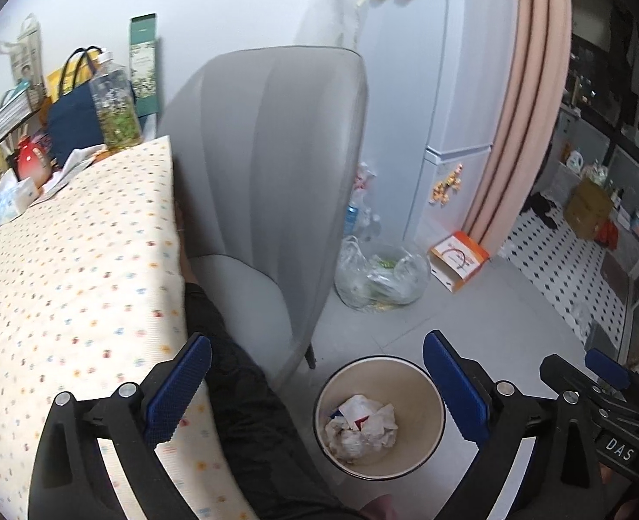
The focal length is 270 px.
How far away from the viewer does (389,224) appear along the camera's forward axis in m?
1.101

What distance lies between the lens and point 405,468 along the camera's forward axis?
13.44 inches

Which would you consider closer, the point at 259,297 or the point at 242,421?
the point at 242,421

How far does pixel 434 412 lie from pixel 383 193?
33.28 inches

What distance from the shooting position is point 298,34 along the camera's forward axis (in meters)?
0.742

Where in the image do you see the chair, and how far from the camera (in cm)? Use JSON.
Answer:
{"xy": [281, 164], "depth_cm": 41.5}

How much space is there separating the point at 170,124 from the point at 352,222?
705 mm

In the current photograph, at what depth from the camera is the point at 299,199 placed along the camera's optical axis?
38.4cm

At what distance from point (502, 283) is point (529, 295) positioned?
19.4 centimetres

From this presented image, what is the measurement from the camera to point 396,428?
1.841ft

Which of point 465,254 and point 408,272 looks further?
point 465,254

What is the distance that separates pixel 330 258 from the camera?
1.199ft

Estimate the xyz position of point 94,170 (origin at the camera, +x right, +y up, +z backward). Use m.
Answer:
(-0.423, 0.169, -0.349)

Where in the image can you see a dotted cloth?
(68, 285)

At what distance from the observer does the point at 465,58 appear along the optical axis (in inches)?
20.17

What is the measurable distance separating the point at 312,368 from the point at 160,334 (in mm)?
763

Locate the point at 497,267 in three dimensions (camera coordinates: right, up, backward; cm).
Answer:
(96.1, -4.1, -121.2)

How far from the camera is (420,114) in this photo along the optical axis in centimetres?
71.8
